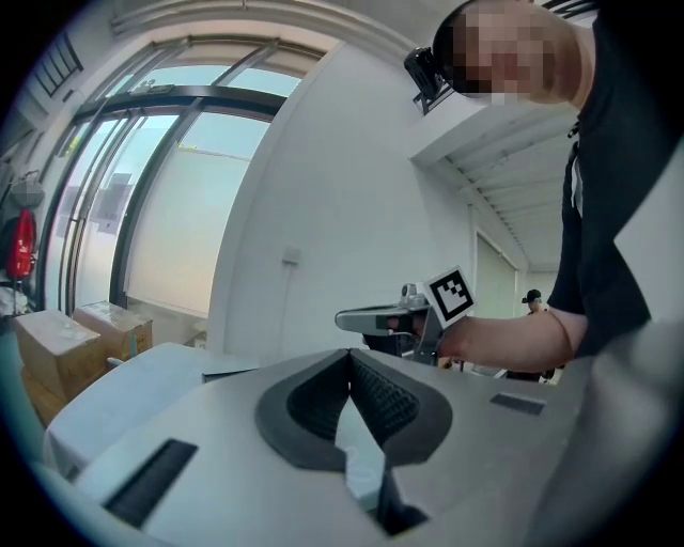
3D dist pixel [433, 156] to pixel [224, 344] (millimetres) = 2133
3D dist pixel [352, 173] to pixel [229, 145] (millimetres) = 1099
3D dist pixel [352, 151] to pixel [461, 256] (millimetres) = 1534
